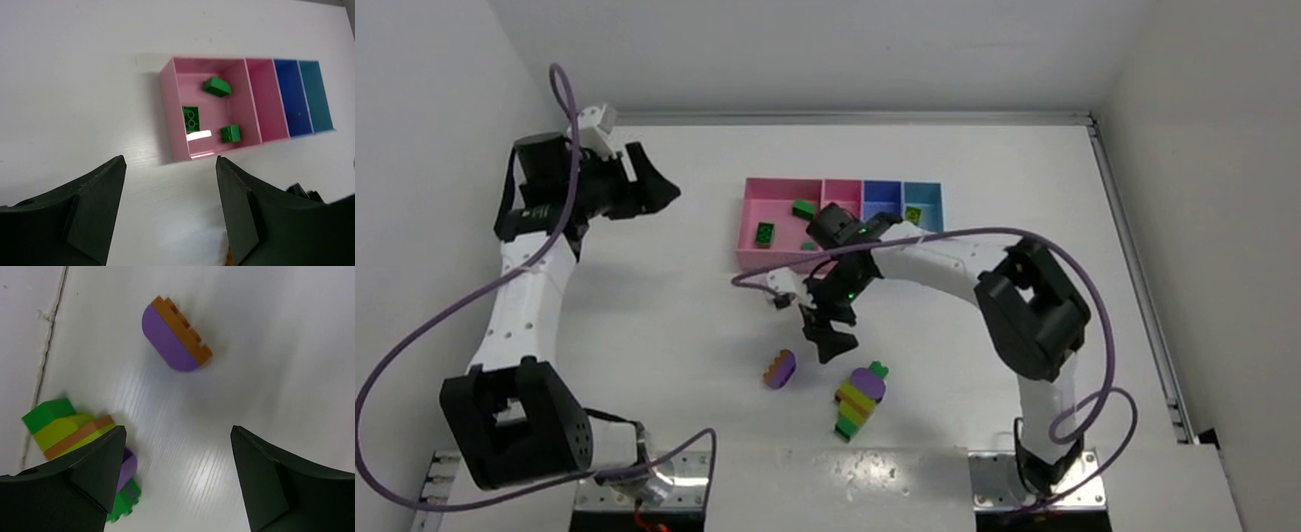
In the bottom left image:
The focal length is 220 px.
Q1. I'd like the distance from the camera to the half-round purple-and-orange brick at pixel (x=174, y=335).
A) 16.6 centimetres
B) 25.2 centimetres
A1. A) 16.6 centimetres

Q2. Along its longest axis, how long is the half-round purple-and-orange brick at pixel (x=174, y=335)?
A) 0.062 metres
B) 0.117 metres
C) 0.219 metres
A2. A) 0.062 metres

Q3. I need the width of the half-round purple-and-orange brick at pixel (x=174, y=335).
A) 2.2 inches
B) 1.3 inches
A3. B) 1.3 inches

